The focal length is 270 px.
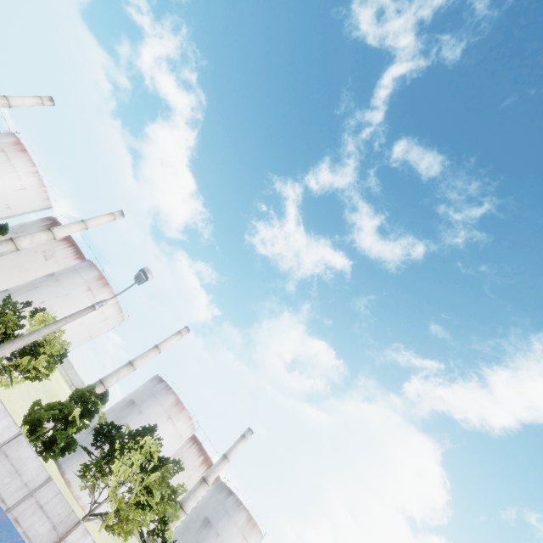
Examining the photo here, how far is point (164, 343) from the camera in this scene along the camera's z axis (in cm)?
4997

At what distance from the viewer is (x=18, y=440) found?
48.8ft

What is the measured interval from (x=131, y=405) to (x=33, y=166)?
42608mm

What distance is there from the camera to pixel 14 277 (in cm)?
6756

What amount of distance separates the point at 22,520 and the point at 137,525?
27.1 ft

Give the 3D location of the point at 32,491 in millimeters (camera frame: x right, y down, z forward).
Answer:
(-12900, 11892, 14664)

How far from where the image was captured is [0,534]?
12.1 meters

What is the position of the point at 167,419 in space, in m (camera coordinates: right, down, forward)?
(-17.38, 24.76, 45.41)

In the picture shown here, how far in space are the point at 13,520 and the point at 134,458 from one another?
6874 mm

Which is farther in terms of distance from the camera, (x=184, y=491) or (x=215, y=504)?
(x=215, y=504)

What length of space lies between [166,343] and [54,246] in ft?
168

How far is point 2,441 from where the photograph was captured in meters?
14.6

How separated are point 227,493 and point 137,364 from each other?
3010 cm

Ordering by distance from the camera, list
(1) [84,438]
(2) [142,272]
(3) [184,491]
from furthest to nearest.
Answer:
(1) [84,438]
(3) [184,491]
(2) [142,272]

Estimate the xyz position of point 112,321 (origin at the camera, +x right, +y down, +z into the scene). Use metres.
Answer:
(-27.78, 8.67, 47.41)

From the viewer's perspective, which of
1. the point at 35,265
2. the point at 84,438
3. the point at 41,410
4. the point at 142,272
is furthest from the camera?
the point at 35,265

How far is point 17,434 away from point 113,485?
7713 millimetres

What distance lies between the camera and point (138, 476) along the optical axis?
19.6 metres

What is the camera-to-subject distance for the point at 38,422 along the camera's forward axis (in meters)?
18.5

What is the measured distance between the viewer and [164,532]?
1961cm

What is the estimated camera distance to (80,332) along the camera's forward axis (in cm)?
4350

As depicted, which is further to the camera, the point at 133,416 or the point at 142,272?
the point at 133,416

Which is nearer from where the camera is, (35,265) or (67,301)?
(67,301)
